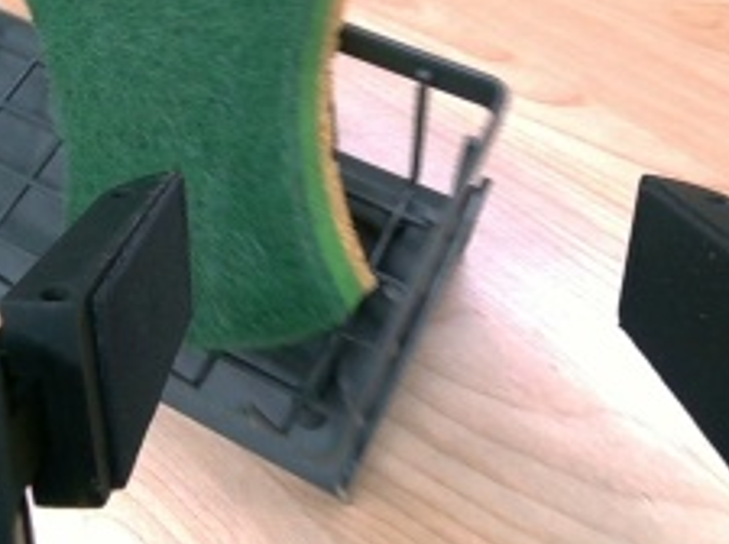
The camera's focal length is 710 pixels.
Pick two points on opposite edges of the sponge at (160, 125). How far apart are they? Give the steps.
Real size ≈ 6.4 cm
Edge pixels: (59, 132), (328, 116)
Size in the image = √((328 − 59)² + (132 − 116)²) = 269 px
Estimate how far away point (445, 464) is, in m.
0.220
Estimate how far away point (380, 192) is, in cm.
21.3
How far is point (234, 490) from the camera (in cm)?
21.9
